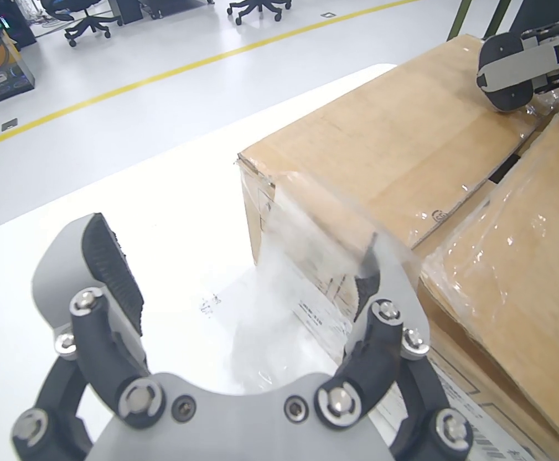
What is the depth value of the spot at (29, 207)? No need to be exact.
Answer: about 1.1 m
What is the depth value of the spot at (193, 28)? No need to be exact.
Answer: about 2.5 m
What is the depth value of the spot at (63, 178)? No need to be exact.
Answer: about 1.3 m
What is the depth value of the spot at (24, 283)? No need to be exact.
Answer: about 0.3 m
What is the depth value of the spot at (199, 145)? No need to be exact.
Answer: about 0.4 m
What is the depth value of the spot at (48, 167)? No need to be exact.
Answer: about 1.3 m
